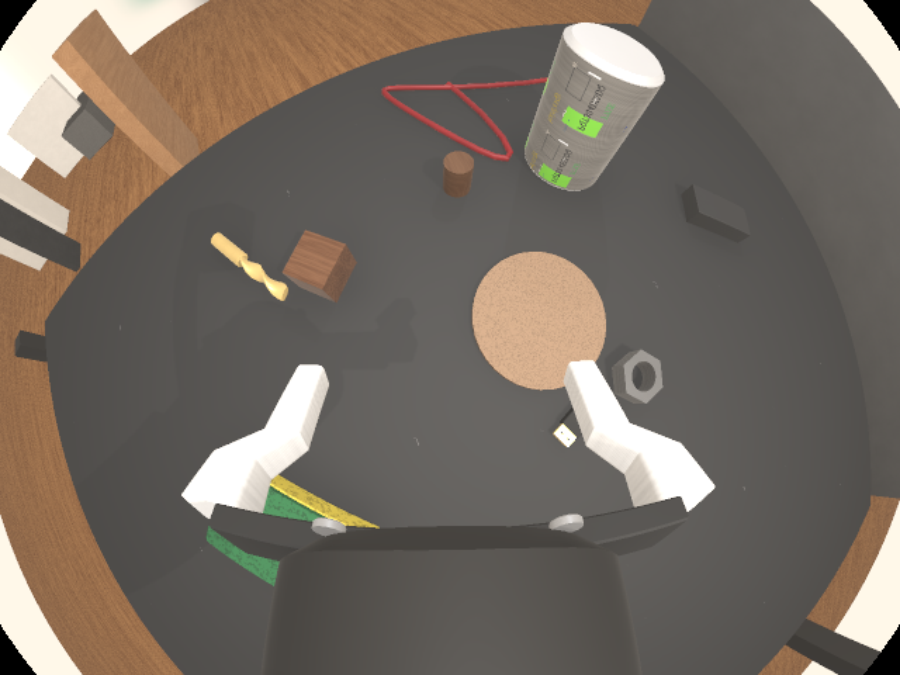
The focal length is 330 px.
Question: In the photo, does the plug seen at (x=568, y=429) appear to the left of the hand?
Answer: no

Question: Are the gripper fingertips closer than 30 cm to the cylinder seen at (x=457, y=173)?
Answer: yes

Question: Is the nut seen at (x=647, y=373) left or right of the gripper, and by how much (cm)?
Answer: right: 14.3 cm

